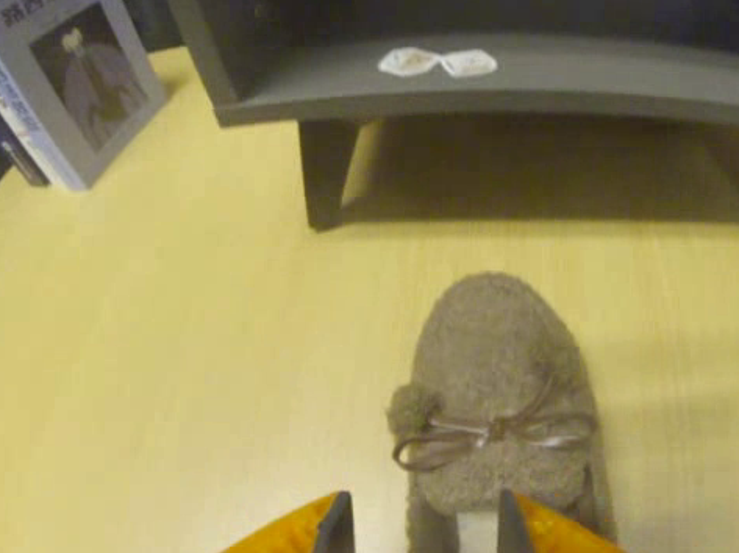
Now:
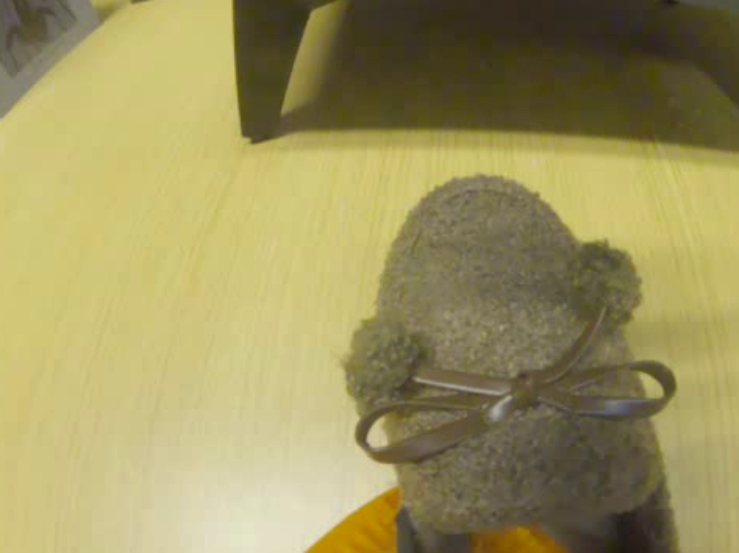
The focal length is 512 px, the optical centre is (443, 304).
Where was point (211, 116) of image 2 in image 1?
[282, 207]
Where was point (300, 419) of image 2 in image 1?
[358, 451]
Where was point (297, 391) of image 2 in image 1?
[358, 429]
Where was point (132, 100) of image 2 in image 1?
[210, 187]
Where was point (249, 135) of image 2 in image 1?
[314, 225]
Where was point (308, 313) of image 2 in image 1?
[367, 371]
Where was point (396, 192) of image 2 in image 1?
[431, 276]
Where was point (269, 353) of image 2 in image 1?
[337, 401]
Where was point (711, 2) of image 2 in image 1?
[674, 112]
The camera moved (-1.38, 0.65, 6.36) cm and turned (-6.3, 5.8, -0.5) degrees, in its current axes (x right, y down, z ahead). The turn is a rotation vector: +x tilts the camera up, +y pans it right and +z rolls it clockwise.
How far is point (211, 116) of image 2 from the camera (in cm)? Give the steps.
In image 1: (282, 207)
Lens distortion: too large to triangulate
Depth ≈ 25.2 cm
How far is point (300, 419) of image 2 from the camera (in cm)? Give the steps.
In image 1: (358, 451)
Lens distortion: too large to triangulate
Depth ≈ 17.2 cm
